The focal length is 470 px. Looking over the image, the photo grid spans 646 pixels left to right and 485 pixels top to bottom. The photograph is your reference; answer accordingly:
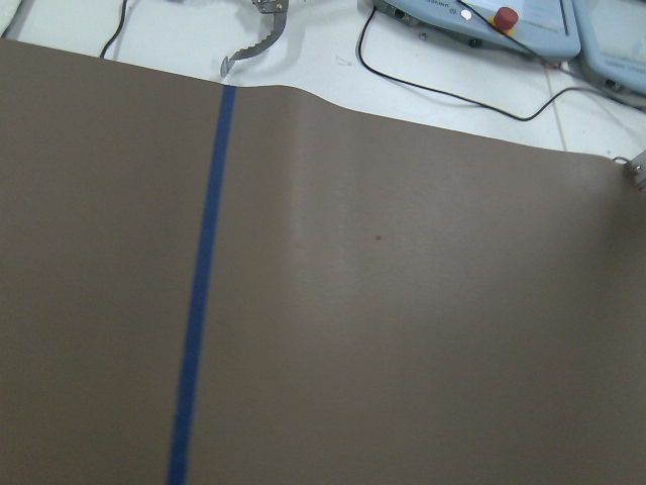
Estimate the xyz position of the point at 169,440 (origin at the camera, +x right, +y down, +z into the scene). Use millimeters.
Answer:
(-84, 106, 255)

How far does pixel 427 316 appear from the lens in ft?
1.063

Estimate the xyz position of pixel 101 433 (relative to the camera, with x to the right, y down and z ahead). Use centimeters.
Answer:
(-11.8, 10.0, 24.9)

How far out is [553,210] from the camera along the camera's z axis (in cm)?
39.4

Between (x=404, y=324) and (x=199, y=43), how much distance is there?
390 millimetres

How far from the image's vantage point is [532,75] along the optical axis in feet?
2.081

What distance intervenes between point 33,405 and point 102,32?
15.82 inches

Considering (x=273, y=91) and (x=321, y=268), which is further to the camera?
(x=273, y=91)

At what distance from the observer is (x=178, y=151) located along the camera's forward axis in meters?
0.336

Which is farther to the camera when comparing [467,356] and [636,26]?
[636,26]

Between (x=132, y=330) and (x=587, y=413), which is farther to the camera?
(x=587, y=413)

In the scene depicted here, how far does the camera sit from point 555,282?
0.362 m

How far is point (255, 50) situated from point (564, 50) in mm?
416

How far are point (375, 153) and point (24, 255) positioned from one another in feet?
0.833

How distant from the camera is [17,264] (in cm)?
27.7

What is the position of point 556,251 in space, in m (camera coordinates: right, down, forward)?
(0.186, 0.005, 0.375)

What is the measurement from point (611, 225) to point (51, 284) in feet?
1.401

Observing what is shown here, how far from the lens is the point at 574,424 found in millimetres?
313

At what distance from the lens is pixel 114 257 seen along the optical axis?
292 mm

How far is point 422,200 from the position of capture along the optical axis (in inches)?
14.44

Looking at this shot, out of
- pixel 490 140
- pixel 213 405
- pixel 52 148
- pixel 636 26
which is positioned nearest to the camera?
pixel 213 405

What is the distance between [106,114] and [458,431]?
32.1 centimetres

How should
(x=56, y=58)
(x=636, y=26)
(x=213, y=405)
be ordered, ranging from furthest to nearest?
(x=636, y=26) → (x=56, y=58) → (x=213, y=405)
